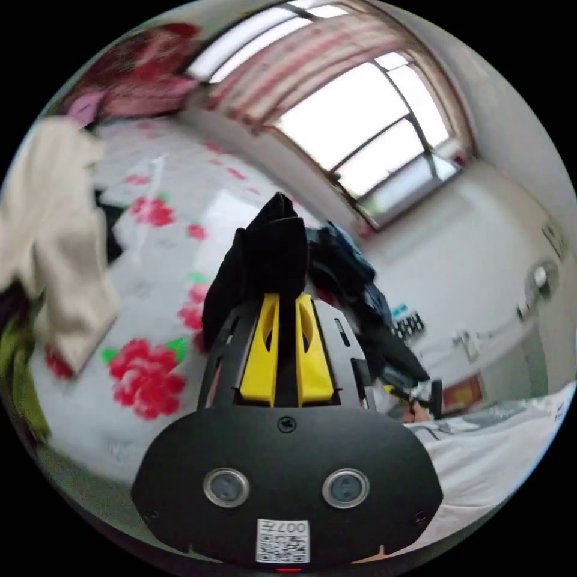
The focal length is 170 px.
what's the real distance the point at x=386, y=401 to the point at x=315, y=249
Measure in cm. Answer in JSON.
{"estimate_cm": 82.9}
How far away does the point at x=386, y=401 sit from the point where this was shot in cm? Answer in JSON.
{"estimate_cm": 68.7}
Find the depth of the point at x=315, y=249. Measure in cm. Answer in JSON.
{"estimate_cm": 67.4}
